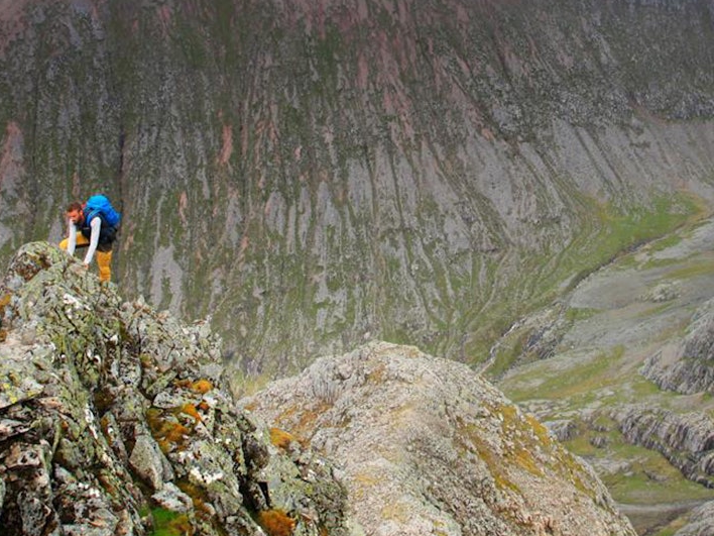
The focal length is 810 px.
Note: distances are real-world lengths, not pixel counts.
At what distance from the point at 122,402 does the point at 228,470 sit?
10.5ft

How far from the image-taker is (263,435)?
2408cm

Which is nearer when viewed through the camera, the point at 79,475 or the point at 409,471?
the point at 79,475

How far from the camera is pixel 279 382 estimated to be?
73263mm

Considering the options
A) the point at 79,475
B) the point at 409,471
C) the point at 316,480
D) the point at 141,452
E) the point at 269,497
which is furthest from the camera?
the point at 409,471

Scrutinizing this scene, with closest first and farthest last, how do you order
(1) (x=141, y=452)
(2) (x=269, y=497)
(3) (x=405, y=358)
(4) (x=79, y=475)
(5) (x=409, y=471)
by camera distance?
(4) (x=79, y=475), (1) (x=141, y=452), (2) (x=269, y=497), (5) (x=409, y=471), (3) (x=405, y=358)

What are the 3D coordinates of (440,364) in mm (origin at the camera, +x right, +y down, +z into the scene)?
(6522, 7752, 65352)

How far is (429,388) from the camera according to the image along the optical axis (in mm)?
59343

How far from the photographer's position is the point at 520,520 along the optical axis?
162ft

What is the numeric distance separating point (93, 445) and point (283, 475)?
316 inches

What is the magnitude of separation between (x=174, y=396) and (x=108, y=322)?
2.87m

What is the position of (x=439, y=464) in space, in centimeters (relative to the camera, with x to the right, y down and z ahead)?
(497, 1215, 5068)

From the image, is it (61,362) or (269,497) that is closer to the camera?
(61,362)

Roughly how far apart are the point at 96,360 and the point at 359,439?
114 feet

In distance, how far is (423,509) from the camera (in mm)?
42665

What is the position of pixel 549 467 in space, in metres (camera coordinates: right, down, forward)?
(13.14, 13.80, 57.37)

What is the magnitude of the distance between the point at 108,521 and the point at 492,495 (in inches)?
1558

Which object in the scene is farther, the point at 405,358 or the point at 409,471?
the point at 405,358

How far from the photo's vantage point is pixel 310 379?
67578 millimetres

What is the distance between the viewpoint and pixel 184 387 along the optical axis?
22.6 meters

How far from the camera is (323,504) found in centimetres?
2532

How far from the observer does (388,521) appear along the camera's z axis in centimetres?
4092

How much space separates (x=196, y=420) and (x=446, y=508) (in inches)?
1089
